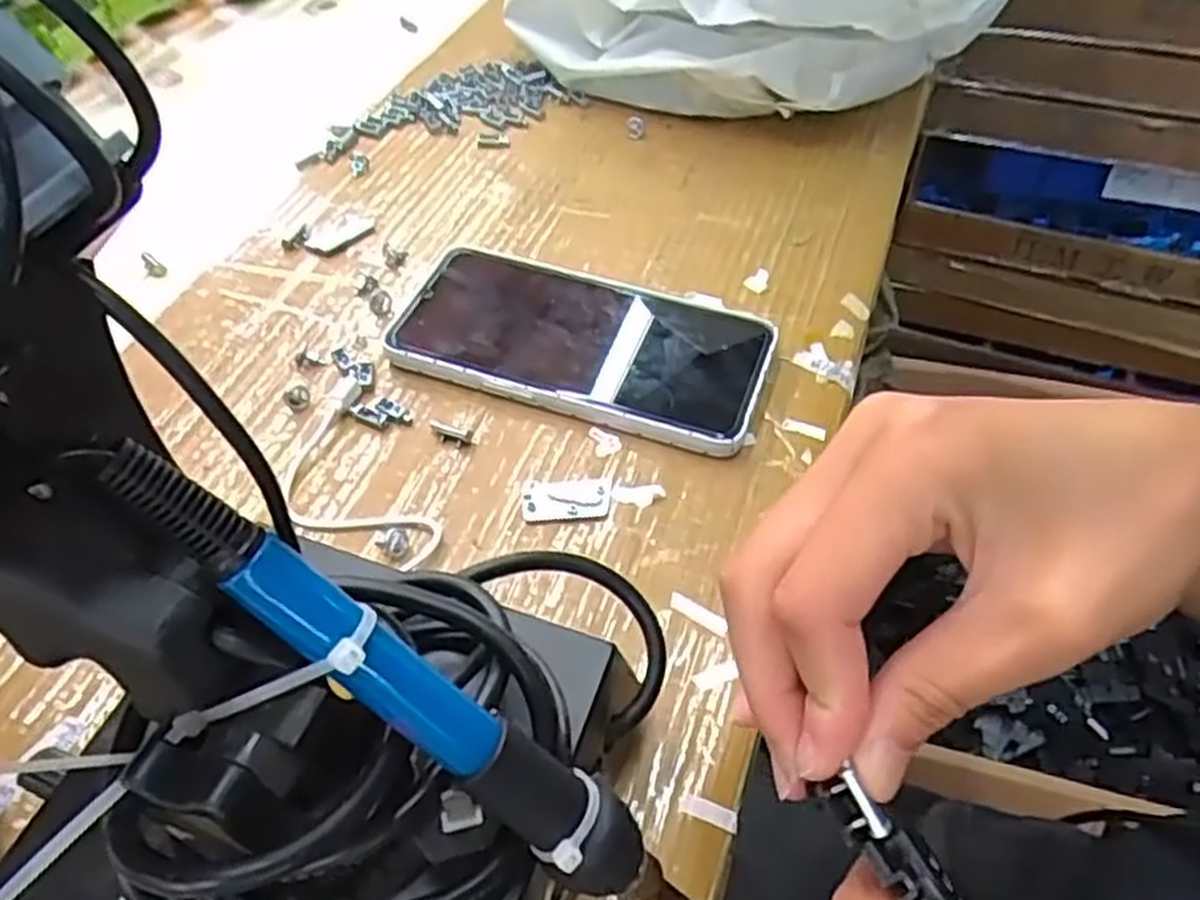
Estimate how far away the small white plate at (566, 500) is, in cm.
34.0
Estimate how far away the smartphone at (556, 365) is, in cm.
39.2
